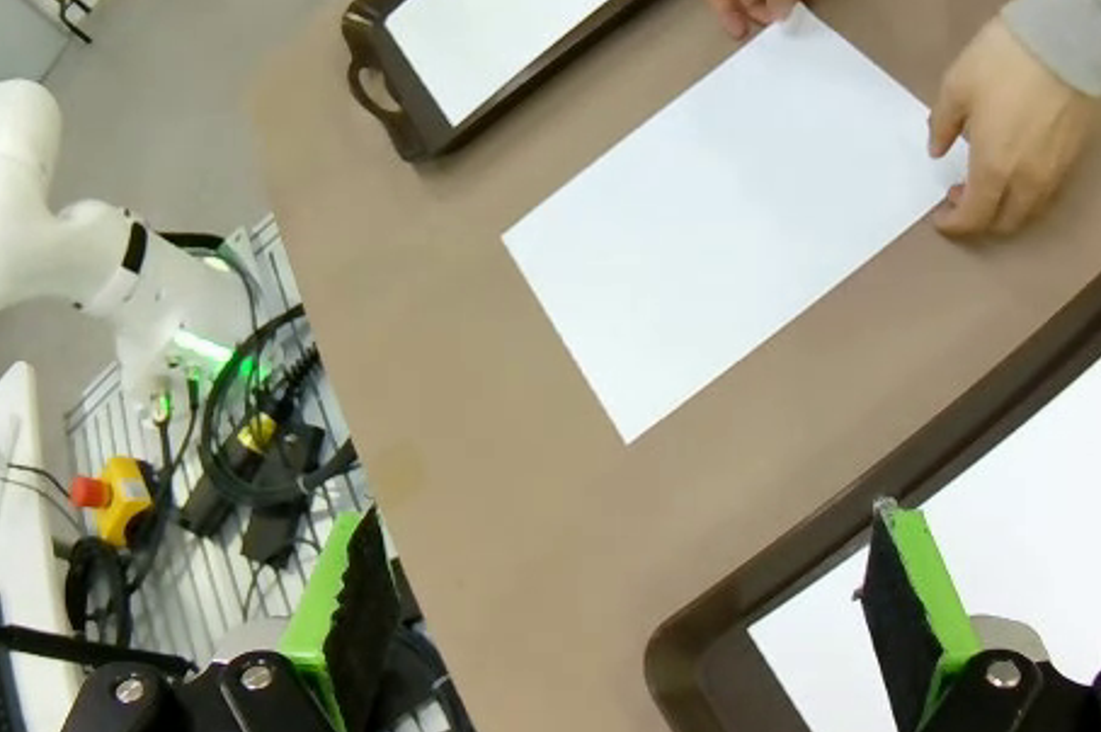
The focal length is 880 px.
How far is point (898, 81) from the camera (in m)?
0.582
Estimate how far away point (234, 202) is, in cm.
235.6
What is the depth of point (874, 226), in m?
0.542
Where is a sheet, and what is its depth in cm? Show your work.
Position in the image: (784, 170)
Edges: (565, 340), (899, 82)
Apparent span = sqrt((899 - 565)^2 + (340 - 82)^2) = 422 px
Real span: about 29.5 cm
Distance = focal length * real span / apparent span = 880 * 29.5 / 422 = 61.5 cm
